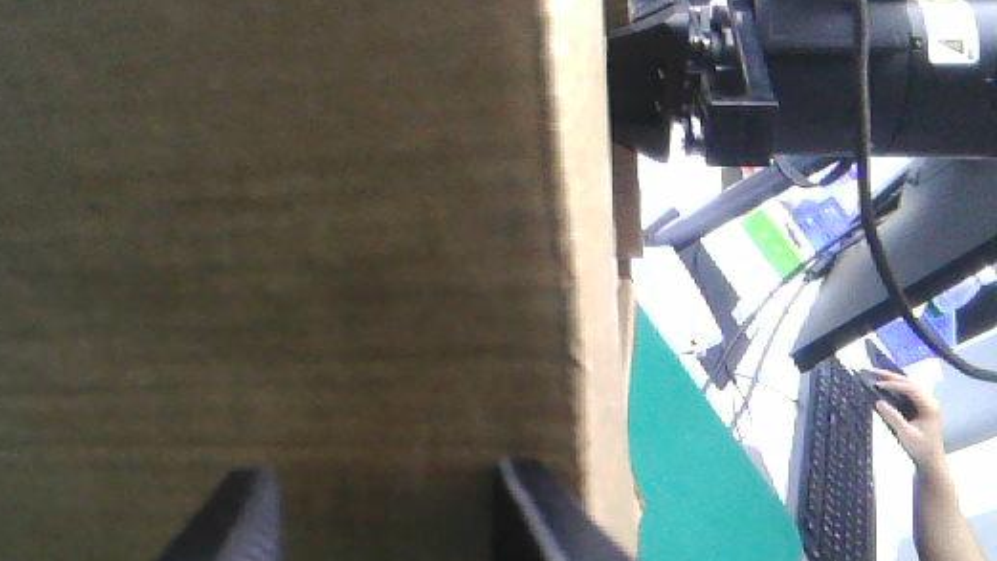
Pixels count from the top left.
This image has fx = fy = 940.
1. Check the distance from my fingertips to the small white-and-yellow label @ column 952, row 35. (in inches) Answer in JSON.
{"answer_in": 12.9}
